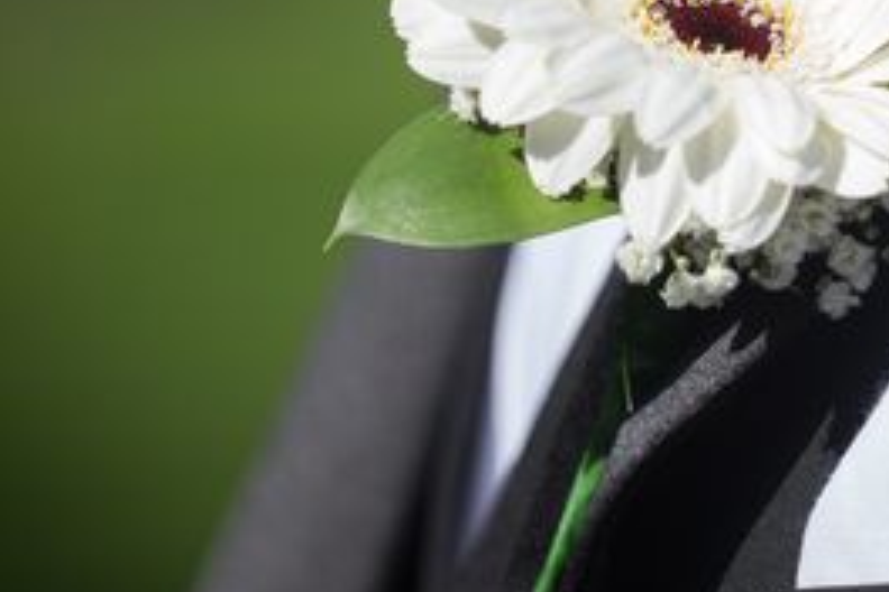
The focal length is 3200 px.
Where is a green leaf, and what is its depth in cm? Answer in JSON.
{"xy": [456, 190], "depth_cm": 43.6}
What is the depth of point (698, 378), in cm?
45.2
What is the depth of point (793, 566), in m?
0.46
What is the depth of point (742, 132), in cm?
41.2
